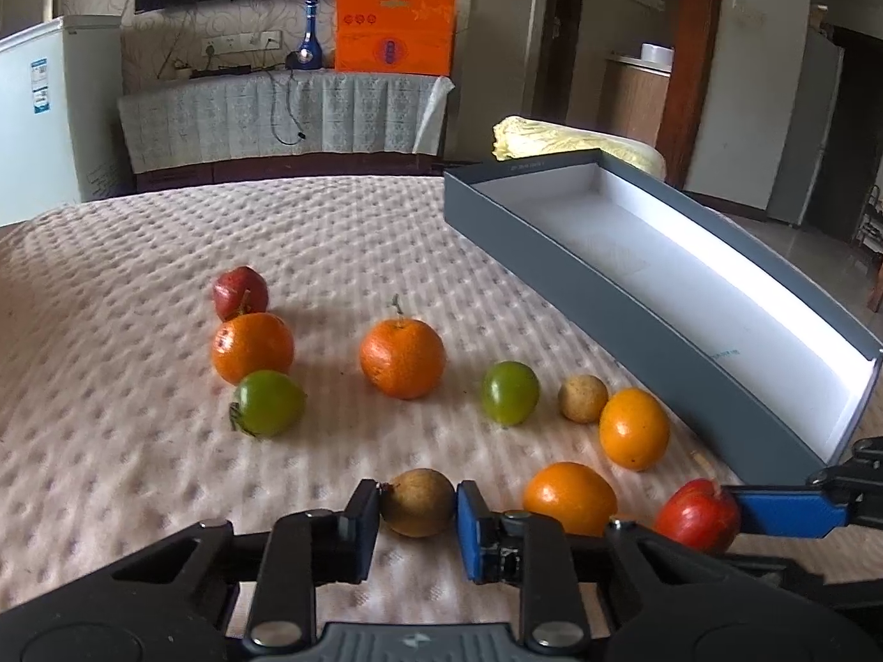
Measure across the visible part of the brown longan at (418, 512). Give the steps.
Actual span ≈ 2.3 cm
Edges: (418, 468), (418, 538)
Apparent span = 538 − 468 = 70 px
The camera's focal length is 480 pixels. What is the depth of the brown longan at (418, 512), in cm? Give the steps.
Depth = focal length × actual span / apparent span = 480 × 2.3 / 70 = 15.8 cm
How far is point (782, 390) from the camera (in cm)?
23.8
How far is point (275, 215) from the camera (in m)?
0.40
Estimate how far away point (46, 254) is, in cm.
33.4
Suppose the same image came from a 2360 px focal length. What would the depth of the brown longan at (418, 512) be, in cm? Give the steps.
Depth = focal length × actual span / apparent span = 2360 × 2.3 / 70 = 77.5 cm
